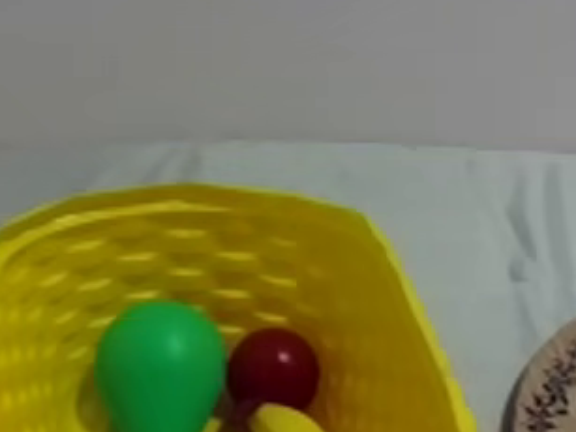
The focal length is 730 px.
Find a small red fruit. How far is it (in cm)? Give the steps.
Position in the image: (274, 363)
Endpoints: (228, 374), (318, 366)
Size in pixels = √((318 - 228)² + (374 - 366)²) = 90 px
Actual size ≈ 4.6 cm
Depth = focal length × actual size / size in pixels = 730 × 4.6 / 90 = 37.3 cm
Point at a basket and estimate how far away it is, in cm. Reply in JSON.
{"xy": [45, 333], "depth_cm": 37.6}
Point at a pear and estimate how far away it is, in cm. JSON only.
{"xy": [160, 380], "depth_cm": 33.9}
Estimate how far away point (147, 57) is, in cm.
68.5
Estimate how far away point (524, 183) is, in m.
0.592
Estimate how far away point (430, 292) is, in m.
0.476
